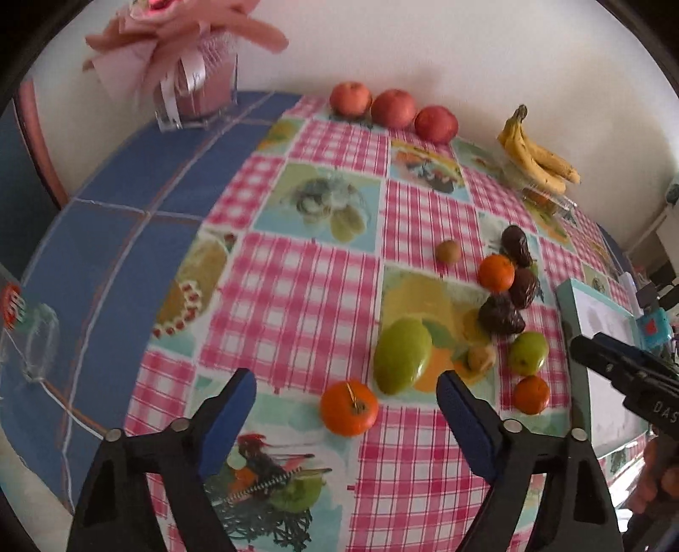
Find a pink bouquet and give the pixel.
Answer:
(191, 55)

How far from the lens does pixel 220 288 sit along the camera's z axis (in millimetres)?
190

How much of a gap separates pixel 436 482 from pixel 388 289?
0.525 ft

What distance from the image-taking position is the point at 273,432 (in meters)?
0.150

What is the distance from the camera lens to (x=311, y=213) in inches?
9.51

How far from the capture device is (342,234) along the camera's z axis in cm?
23.6

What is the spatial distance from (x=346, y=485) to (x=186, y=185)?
32.3cm

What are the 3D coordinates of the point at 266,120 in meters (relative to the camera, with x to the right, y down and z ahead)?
(-0.120, -0.276, 0.323)

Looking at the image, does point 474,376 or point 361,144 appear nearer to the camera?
point 474,376

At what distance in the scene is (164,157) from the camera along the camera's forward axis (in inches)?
10.11

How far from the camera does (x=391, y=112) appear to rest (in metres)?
0.338

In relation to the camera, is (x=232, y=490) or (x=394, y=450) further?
(x=394, y=450)

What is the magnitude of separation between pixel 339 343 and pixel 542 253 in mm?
324

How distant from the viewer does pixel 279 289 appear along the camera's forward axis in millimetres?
199

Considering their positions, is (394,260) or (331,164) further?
(331,164)

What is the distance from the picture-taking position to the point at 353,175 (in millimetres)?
280

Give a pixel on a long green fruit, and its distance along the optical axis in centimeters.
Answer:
[402, 356], 15.8 centimeters

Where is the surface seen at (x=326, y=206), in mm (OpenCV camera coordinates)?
(-18, -93, 250)

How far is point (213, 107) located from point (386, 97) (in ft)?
0.929

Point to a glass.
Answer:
(34,336)
